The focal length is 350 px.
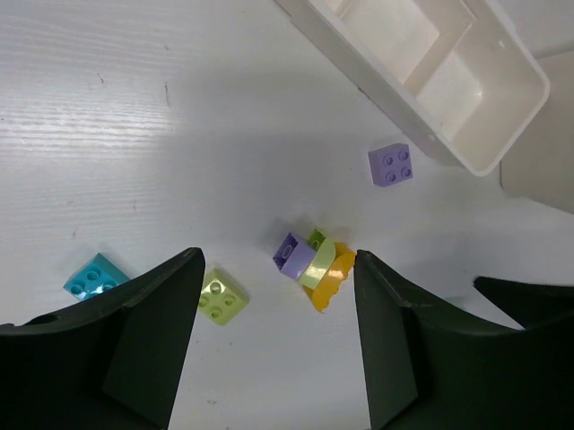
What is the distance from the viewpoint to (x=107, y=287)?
276mm

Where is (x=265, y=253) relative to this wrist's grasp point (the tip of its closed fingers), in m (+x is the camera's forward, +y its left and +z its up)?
(0.176, 0.014, -0.016)

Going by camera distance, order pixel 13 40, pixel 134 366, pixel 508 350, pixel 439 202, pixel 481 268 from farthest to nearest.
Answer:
pixel 481 268
pixel 439 202
pixel 13 40
pixel 134 366
pixel 508 350

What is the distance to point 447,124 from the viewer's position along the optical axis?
338 mm

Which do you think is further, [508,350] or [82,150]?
[82,150]

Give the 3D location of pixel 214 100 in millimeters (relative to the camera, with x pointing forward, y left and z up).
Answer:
(279, 57, 93)

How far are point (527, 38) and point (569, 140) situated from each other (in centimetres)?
12.1

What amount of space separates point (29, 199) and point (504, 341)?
314 mm

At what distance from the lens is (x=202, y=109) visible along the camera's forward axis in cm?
27.8

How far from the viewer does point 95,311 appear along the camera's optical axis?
8.2 cm

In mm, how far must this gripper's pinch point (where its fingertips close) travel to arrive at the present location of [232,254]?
174

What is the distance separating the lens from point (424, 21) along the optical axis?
30.2cm

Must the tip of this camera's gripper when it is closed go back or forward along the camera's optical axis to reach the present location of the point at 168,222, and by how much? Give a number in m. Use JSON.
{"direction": "forward", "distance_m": 0.146}

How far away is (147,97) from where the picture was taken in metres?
0.266

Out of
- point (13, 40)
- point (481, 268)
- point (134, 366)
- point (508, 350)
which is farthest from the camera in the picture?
point (481, 268)

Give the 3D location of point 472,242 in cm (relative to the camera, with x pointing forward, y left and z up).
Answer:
(38.6, -20.4, -2.6)

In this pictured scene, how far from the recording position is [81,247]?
282 millimetres

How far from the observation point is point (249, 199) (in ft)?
1.010

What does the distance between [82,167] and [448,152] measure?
0.289 metres

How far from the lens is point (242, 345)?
34.6 cm

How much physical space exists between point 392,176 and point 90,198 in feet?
0.831

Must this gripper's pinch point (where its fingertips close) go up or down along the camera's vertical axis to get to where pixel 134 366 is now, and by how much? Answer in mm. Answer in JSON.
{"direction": "down", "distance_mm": 21}

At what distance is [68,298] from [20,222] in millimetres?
72

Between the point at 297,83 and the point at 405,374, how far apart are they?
0.261 metres

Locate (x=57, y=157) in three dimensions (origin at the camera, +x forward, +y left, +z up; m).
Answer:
(0.261, 0.171, 0.046)

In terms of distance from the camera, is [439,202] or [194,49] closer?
[194,49]

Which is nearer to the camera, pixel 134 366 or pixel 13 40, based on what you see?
pixel 134 366
